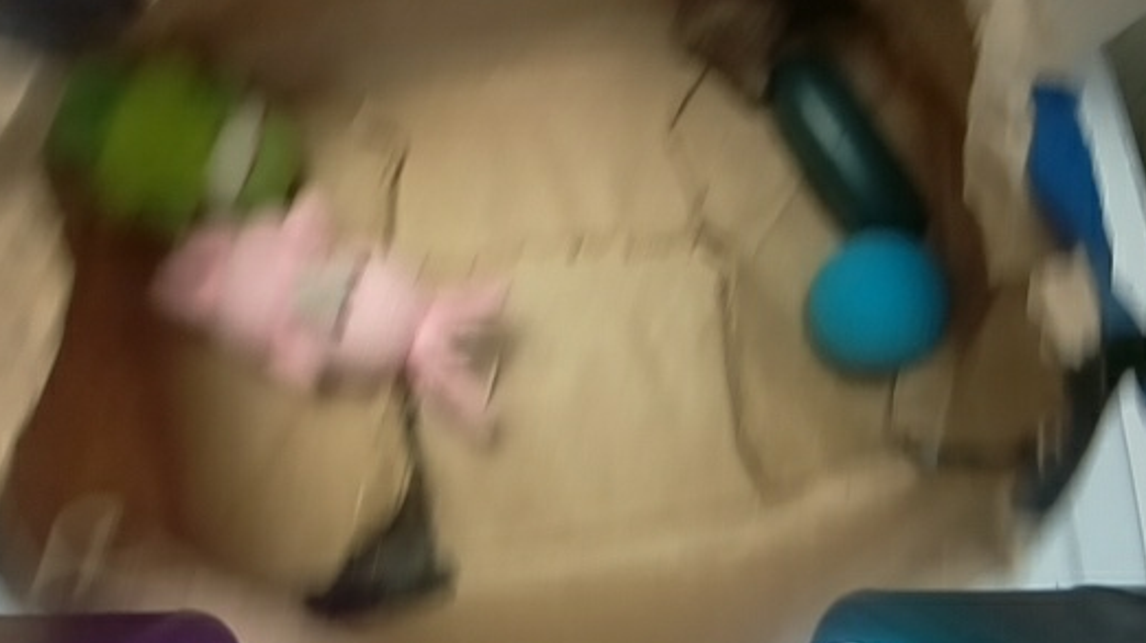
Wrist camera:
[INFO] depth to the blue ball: 0.211 meters
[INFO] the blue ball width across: 0.039 meters
